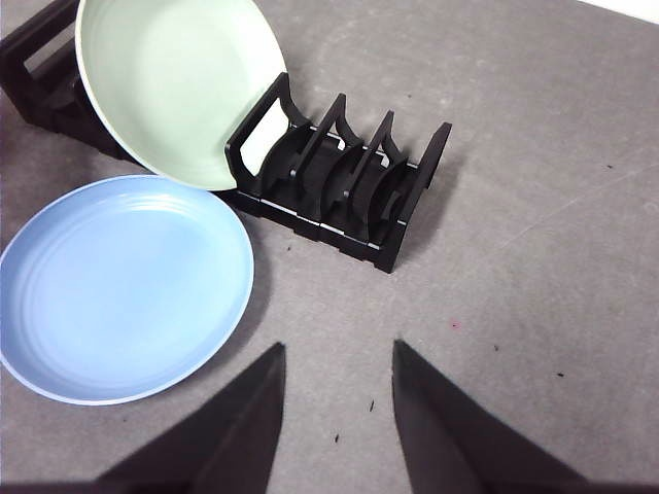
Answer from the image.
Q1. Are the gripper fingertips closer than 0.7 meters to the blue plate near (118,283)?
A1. yes

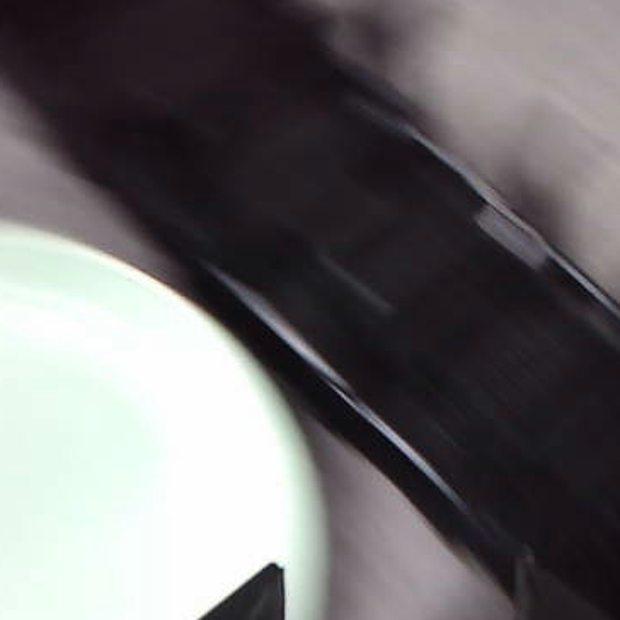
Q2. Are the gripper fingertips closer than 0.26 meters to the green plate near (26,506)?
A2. yes

